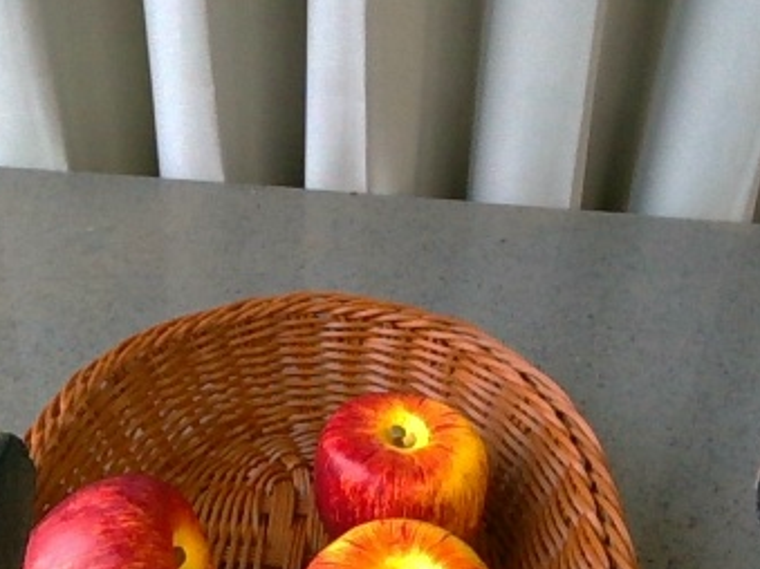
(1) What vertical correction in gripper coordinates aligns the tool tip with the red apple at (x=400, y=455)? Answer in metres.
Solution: Down by 0.155 m.
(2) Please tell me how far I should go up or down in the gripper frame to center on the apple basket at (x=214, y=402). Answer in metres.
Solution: Down by 0.200 m.
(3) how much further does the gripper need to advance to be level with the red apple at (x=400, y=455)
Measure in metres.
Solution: 0.179 m.
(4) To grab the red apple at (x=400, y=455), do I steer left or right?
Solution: Right.
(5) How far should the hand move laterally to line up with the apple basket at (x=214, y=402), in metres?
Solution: Left by 0.053 m.
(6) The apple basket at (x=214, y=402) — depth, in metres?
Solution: 0.436 m.
